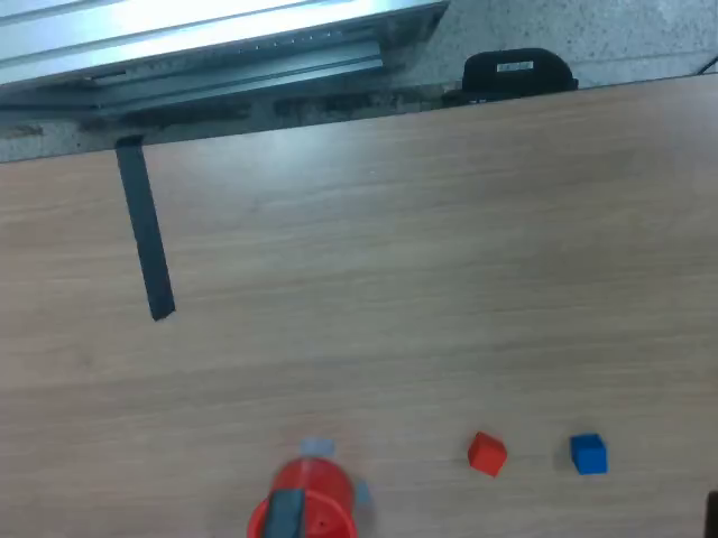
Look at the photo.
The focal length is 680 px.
**If you measured straight from the spot at pixel (709, 269) to the spot at pixel (452, 151) with a ruler, what would you get? A rough figure will do. Tell me briefly.**
Somewhere around 10 inches.

**If you measured straight from the spot at pixel (222, 274) to the spot at pixel (388, 52) with a ruler, what would you get? A rough figure will do. Tell me briefly.**
Somewhere around 37 inches.

**If you measured straight from the spot at pixel (217, 42) to the spot at pixel (139, 89) with a ruler, what would you get? A rough figure will do. Tell me briefly.**
Somewhere around 34 inches.

**At what distance from the camera does the spot at pixel (452, 151) appear? A rough figure will do. Tell me briefly.**
23 inches.

**Quick one: depth of the spot at pixel (709, 269)? A rough figure will do. Answer in a sentence.**
I'd estimate 23 inches.

